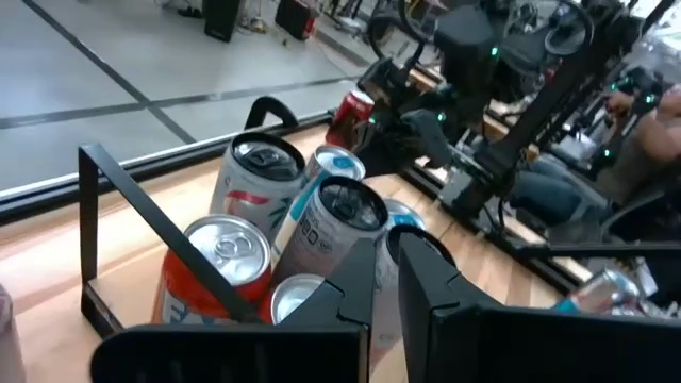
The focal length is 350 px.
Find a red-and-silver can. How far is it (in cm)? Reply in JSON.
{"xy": [226, 237], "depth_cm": 21.1}
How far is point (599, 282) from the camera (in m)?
0.523
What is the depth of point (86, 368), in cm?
26.8
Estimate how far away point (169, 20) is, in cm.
313.7
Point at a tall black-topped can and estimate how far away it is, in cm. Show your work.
Position in the image: (259, 185)
Opposite edges: (223, 164), (292, 198)
Size in the image = √((292 − 223)² + (198 − 164)²) = 77 px
Physical size ≈ 5.4 cm
Distance from the camera = focal length × physical size / size in the image = 350 × 5.4 / 77 = 24.5 cm
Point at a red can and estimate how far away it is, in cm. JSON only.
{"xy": [353, 113], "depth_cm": 66.5}
